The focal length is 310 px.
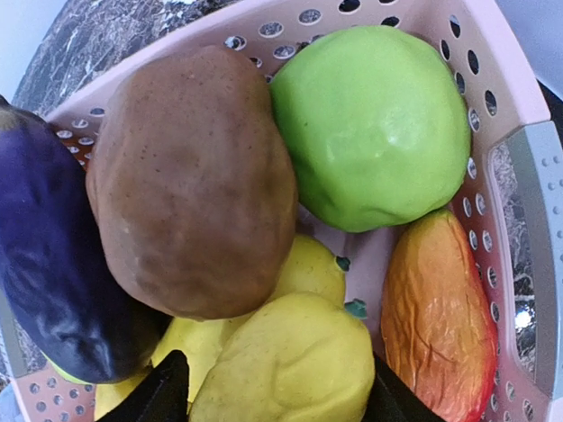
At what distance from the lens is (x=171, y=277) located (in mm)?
76

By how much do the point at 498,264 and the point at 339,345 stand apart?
0.219ft

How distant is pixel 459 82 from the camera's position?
0.087 metres

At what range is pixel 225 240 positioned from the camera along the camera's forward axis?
0.259 feet

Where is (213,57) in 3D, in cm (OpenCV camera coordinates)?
(-2.0, -4.5, 8.1)

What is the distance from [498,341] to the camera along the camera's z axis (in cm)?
8.9

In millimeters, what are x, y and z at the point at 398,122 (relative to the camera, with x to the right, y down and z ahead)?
(33, -25, 80)

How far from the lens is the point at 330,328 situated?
0.075 m

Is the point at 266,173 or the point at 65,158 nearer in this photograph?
the point at 266,173

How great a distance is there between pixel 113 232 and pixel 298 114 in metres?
0.062

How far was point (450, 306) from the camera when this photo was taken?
0.090 m

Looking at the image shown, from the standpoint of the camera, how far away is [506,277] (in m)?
0.088

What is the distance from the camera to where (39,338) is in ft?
0.296

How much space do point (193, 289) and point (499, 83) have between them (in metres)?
0.102

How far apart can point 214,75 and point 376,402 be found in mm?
102

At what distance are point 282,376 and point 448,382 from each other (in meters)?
0.064

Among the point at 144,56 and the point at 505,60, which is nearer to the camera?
the point at 505,60

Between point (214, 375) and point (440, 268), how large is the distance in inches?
3.05

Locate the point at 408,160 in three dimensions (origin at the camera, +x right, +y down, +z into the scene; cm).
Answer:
(3.6, -1.4, 8.2)

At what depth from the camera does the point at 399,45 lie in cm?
8.1

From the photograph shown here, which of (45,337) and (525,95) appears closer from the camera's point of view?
(525,95)
